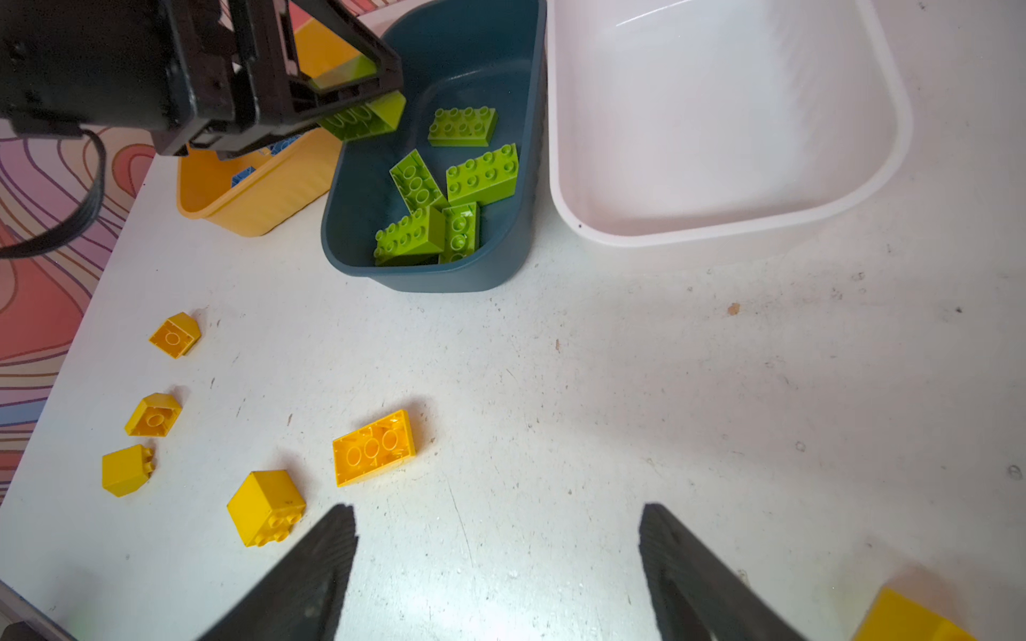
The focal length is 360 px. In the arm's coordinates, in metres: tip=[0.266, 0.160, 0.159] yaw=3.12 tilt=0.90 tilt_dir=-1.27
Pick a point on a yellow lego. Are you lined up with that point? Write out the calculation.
Yellow lego: at (265, 506)
Spot straight below the gripper: (575, 491)
Gap right in the image ≈ -0.222 m
Gap up in the image ≈ -0.010 m
Image right, in the arm's axes = (cos(yaw), sin(yaw)) = (cos(3.12), sin(3.12)) = (-1.000, 0.022)
Image up, in the arm's axes = (-sin(yaw), cos(yaw)) = (-0.022, -1.000)
Move = gap right · image right + gap up · image up = -0.222 · (-1.000, 0.022) + (-0.010) · (-0.022, -1.000) = (0.222, 0.005) m
Goal = tip + move = (0.266, 0.160) + (0.222, 0.005) = (0.488, 0.165) m
Length of the move = √(0.222² + 0.005²) = 0.222 m
Lined up (within 0.02 m)? 0.222 ≥ 0.02, so no
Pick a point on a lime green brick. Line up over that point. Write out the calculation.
Lime green brick: at (411, 239)
Spot straight below the gripper: (575, 491)
Gap right in the image ≈ -0.108 m
Gap up in the image ≈ 0.175 m
Image right, in the arm's axes = (cos(yaw), sin(yaw)) = (cos(3.12), sin(3.12)) = (-1.000, 0.022)
Image up, in the arm's axes = (-sin(yaw), cos(yaw)) = (-0.022, -1.000)
Move = gap right · image right + gap up · image up = -0.108 · (-1.000, 0.022) + 0.175 · (-0.022, -1.000) = (0.104, -0.177) m
Goal = tip + move = (0.266, 0.160) + (0.104, -0.177) = (0.370, -0.017) m
Length of the move = √(0.104² + (-0.177)²) = 0.205 m
Lined up before moving (within 0.02 m)? 0.205 ≥ 0.02, so no
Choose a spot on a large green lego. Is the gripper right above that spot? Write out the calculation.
Large green lego: at (482, 181)
Spot straight below the gripper: (575, 491)
Gap right in the image ≈ -0.051 m
Gap up in the image ≈ 0.218 m
Image right, in the arm's axes = (cos(yaw), sin(yaw)) = (cos(3.12), sin(3.12)) = (-1.000, 0.022)
Image up, in the arm's axes = (-sin(yaw), cos(yaw)) = (-0.022, -1.000)
Move = gap right · image right + gap up · image up = -0.051 · (-1.000, 0.022) + 0.218 · (-0.022, -1.000) = (0.046, -0.219) m
Goal = tip + move = (0.266, 0.160) + (0.046, -0.219) = (0.312, -0.059) m
Length of the move = √(0.046² + (-0.219)²) = 0.224 m
Lined up (within 0.02 m)? 0.224 ≥ 0.02, so no
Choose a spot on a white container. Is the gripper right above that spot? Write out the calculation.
White container: at (732, 112)
Spot straight below the gripper: (575, 491)
Gap right in the image ≈ 0.134 m
Gap up in the image ≈ 0.233 m
Image right, in the arm's axes = (cos(yaw), sin(yaw)) = (cos(3.12), sin(3.12)) = (-1.000, 0.022)
Image up, in the arm's axes = (-sin(yaw), cos(yaw)) = (-0.022, -1.000)
Move = gap right · image right + gap up · image up = 0.134 · (-1.000, 0.022) + 0.233 · (-0.022, -1.000) = (-0.139, -0.230) m
Goal = tip + move = (0.266, 0.160) + (-0.139, -0.230) = (0.127, -0.070) m
Length of the move = √((-0.139)² + (-0.230)²) = 0.269 m
Lined up (within 0.02 m)? 0.269 ≥ 0.02, so no
